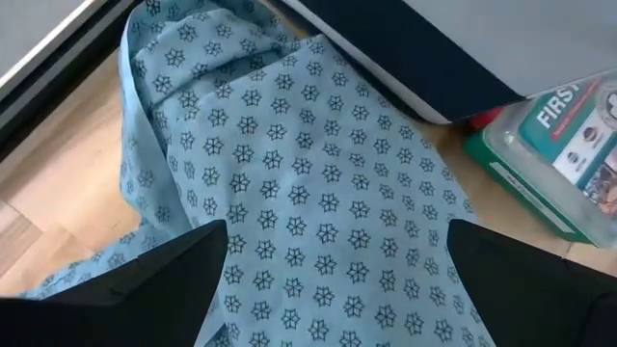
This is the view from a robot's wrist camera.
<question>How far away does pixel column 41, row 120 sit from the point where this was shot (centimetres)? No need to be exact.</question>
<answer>roughly 21 cm</answer>
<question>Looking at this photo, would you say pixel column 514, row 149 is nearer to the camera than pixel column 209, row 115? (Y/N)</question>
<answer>N</answer>
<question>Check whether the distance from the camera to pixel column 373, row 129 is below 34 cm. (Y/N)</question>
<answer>Y</answer>
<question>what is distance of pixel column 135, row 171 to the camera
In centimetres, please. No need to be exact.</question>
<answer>roughly 17 cm</answer>
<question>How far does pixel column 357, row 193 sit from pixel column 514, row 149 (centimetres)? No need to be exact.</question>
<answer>roughly 12 cm</answer>
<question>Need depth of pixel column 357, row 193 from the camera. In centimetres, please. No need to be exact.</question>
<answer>roughly 16 cm</answer>
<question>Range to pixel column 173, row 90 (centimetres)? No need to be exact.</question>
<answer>roughly 16 cm</answer>
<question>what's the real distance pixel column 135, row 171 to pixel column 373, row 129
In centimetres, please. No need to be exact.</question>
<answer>roughly 13 cm</answer>
